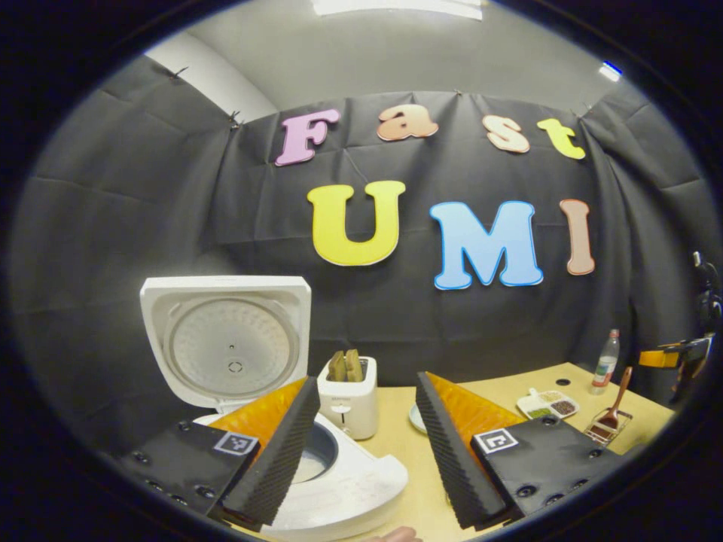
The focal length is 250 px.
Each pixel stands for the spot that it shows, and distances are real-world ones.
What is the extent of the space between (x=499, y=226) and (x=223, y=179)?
46.39 inches

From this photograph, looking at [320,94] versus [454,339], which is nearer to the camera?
[454,339]

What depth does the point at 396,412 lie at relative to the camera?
0.580 meters

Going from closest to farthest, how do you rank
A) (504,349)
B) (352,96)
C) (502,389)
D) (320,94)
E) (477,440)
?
(477,440) < (502,389) < (504,349) < (352,96) < (320,94)

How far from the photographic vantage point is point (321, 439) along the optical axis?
0.991 ft

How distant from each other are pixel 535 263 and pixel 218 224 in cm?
125.8

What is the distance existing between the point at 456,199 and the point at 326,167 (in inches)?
20.28

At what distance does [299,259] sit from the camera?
33.06 inches

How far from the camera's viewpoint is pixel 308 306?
1.240 feet

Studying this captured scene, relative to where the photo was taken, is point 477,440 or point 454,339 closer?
point 477,440

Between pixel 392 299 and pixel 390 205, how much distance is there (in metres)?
0.363

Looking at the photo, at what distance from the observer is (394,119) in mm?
832

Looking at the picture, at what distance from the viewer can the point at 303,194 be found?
2.844 feet

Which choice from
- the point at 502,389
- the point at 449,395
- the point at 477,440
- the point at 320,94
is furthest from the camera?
the point at 320,94

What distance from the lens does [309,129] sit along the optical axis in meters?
0.903

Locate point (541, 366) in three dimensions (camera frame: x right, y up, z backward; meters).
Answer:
(0.681, -0.405, -0.649)

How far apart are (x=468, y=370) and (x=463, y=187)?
2.391ft

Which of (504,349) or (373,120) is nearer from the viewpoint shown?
(504,349)

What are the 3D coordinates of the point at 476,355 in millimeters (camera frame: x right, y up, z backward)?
(392, -327, -706)

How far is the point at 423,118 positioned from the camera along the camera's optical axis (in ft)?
2.629

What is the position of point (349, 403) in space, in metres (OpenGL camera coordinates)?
(-0.027, -0.318, -0.435)

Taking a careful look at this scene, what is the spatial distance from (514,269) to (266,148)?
1.171 metres

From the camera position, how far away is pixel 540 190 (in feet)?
2.172
